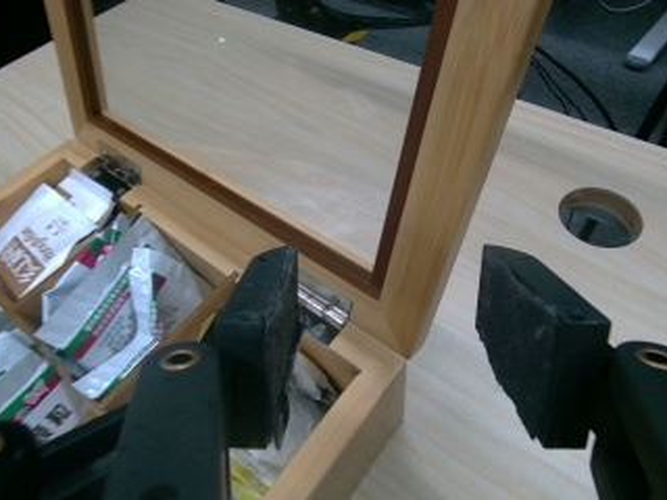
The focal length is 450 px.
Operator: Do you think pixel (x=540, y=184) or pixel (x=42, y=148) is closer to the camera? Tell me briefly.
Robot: Going with pixel (x=540, y=184).
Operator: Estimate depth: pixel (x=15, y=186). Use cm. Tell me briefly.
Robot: It's about 24.5 centimeters away.
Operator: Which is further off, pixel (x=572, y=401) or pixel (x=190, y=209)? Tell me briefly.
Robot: Pixel (x=190, y=209) is further away.
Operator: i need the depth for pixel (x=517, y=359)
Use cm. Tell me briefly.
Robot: Somewhere near 8.0 centimeters.
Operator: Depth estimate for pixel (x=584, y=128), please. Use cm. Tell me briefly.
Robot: Around 33.1 centimeters.
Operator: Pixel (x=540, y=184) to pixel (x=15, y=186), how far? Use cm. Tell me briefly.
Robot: Looks like 31.6 centimeters.
